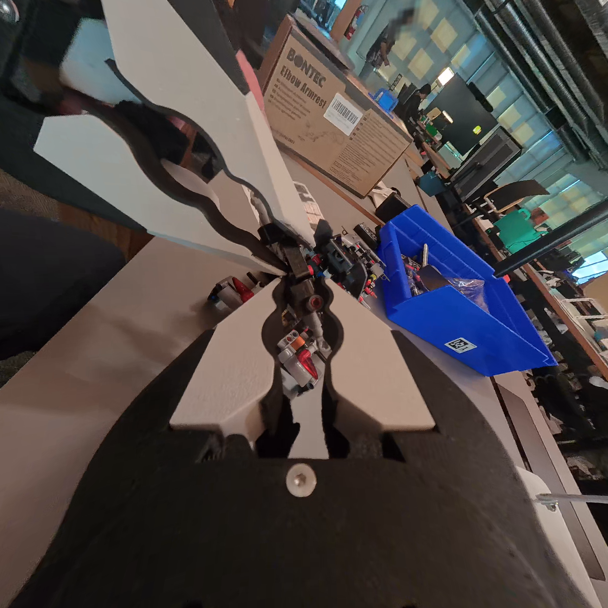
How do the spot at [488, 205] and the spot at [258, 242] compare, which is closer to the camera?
The spot at [258, 242]

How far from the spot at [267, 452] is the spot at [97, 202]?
~18.3 cm

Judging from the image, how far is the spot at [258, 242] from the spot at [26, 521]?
~16.6 cm

